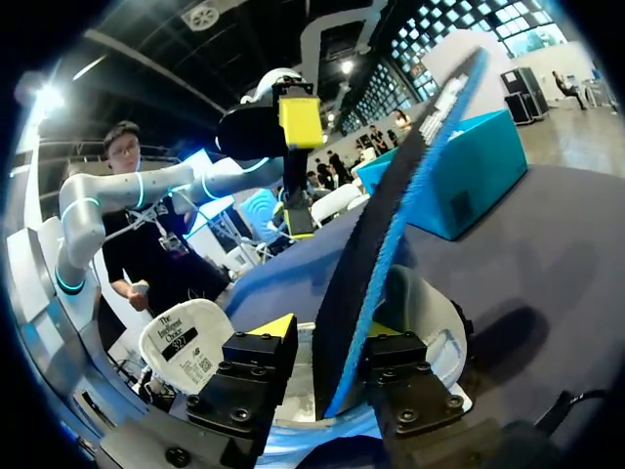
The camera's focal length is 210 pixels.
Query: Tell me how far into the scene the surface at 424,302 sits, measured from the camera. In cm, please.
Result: 9.9 cm
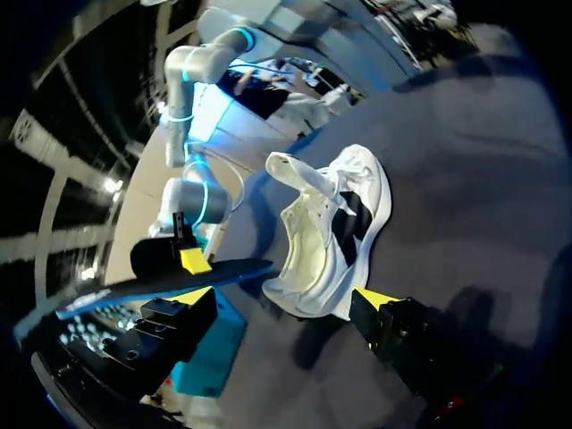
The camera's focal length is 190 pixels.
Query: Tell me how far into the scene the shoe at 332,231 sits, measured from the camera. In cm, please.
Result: 21.3 cm
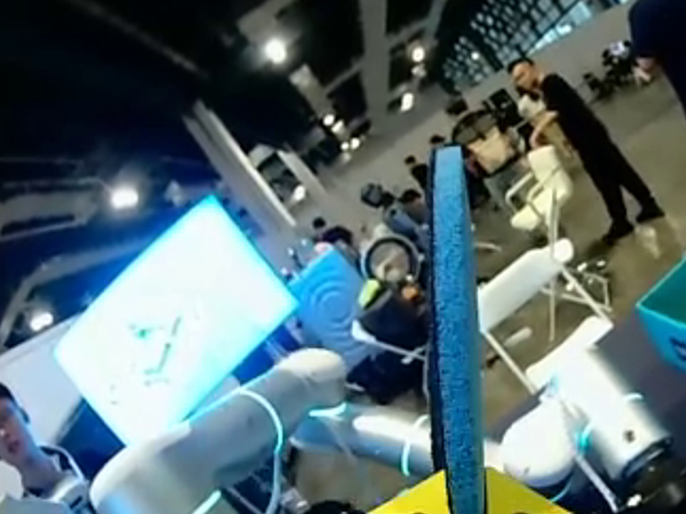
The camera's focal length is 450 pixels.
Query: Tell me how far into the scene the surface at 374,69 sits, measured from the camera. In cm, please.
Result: 641.8 cm
